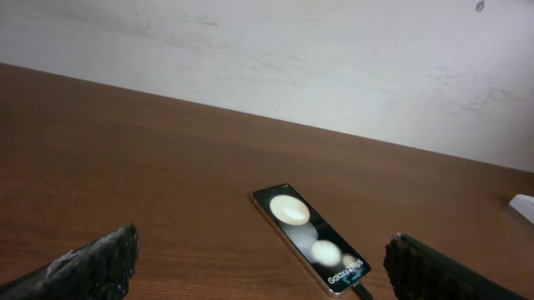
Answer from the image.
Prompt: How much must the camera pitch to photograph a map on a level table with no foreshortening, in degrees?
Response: About 61 deg

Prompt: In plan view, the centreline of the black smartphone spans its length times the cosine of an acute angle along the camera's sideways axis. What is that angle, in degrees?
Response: About 53 deg

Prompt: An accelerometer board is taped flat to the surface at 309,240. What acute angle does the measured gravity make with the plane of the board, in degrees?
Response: About 89 deg

